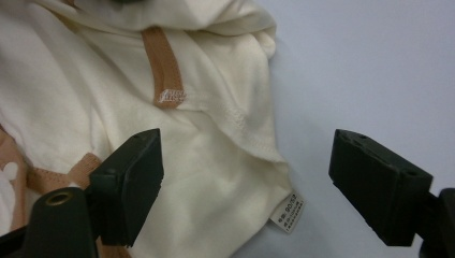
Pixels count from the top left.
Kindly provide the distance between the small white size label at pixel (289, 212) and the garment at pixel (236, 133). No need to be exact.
Around 0.05 m.
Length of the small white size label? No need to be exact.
Around 0.02 m.
